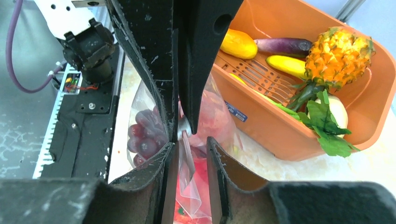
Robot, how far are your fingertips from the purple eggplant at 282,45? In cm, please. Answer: 42.2 centimeters
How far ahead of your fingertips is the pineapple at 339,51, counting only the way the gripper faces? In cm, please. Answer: 21.5 centimeters
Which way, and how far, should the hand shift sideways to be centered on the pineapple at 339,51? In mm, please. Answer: 241 millimeters to the right
